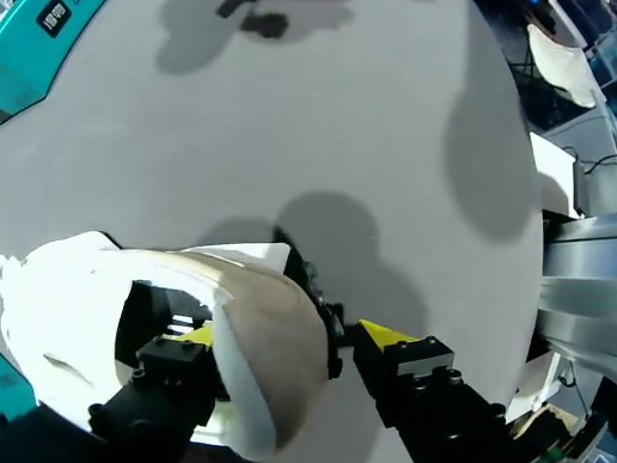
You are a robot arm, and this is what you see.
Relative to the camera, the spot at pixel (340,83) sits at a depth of 18 centimeters.
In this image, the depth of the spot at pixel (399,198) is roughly 18 centimeters.
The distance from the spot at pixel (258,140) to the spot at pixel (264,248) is 8 centimeters.
